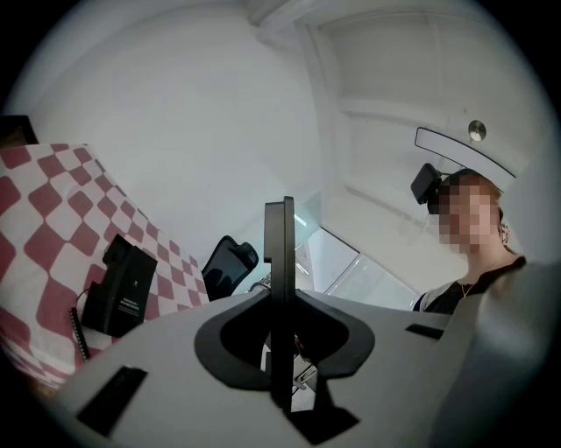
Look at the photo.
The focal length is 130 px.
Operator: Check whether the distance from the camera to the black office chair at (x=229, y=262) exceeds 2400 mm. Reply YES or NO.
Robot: NO
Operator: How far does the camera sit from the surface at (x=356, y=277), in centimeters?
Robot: 161.9
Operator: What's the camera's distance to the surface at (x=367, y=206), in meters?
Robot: 2.007
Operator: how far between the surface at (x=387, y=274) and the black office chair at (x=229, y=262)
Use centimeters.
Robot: 199.9
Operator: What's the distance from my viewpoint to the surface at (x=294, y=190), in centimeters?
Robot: 156.0
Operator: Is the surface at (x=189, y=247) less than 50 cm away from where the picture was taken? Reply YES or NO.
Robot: NO
